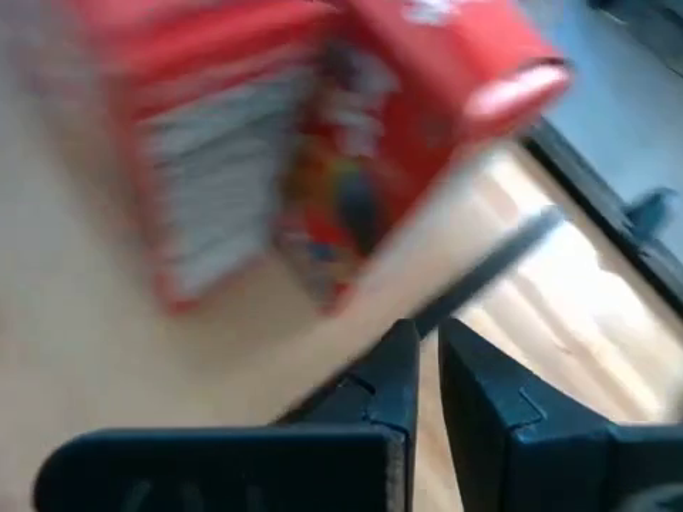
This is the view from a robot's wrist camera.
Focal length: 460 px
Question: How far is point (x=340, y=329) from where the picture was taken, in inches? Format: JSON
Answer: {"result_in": 13.6}

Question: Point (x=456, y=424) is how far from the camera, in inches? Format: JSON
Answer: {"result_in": 3.3}

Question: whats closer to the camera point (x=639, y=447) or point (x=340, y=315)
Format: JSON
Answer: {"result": "point (x=639, y=447)"}

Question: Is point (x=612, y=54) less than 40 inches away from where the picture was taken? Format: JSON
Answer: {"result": false}

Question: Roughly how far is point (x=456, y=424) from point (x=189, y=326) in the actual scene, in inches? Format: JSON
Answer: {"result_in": 10.4}

